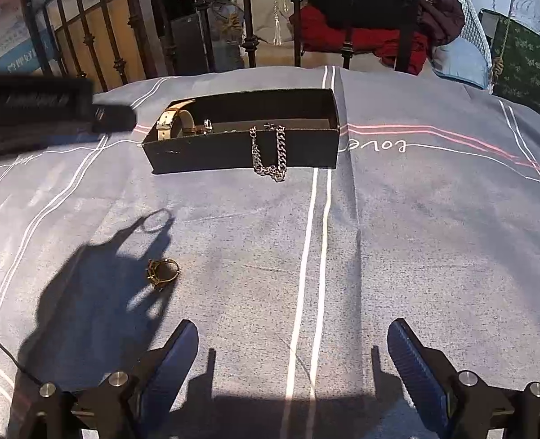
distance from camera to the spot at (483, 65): 0.765 m.
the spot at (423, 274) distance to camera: 0.160 m.
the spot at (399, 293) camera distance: 0.156 m.
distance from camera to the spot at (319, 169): 0.263 m.
